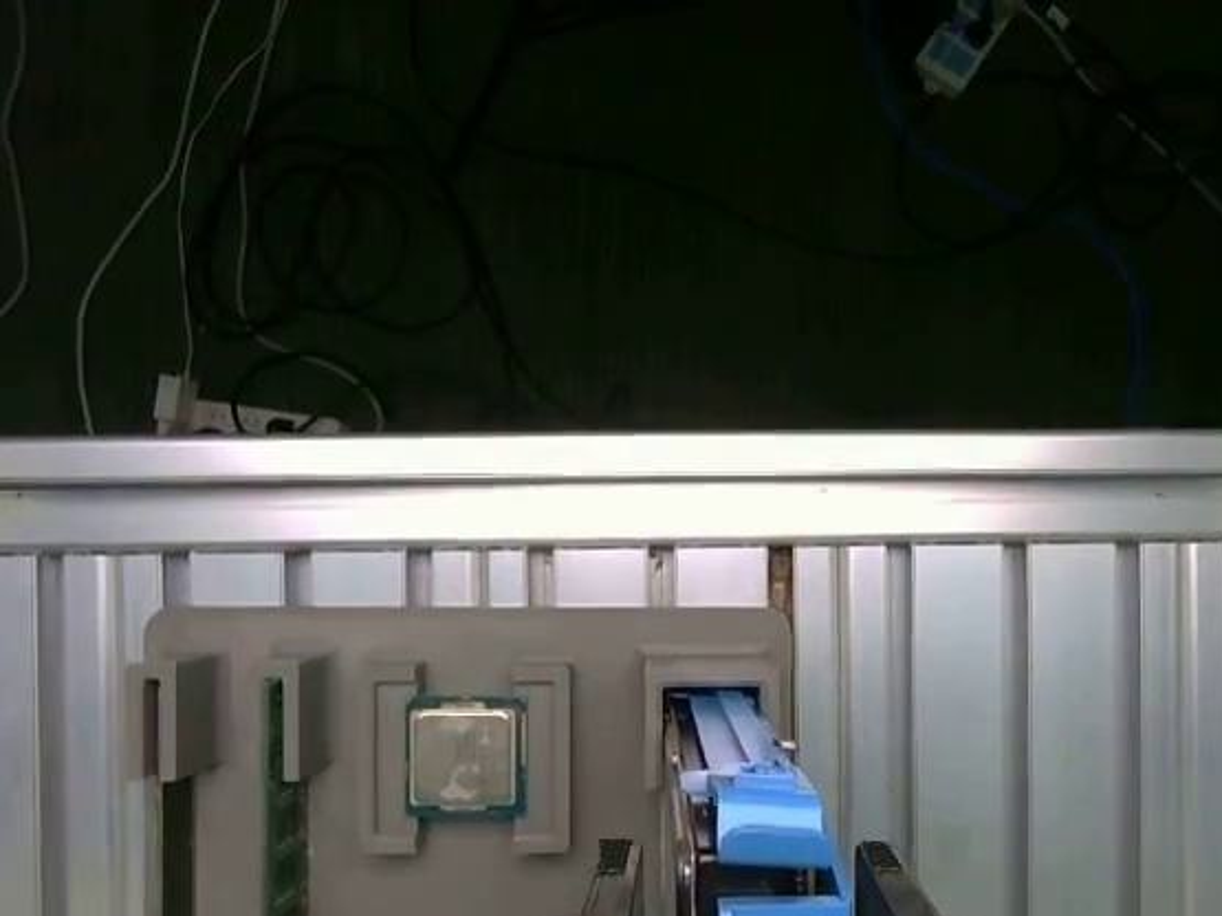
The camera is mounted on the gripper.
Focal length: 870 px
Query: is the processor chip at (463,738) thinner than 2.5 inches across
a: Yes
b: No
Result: a: Yes
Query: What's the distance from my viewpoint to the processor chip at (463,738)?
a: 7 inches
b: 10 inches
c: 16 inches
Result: b: 10 inches
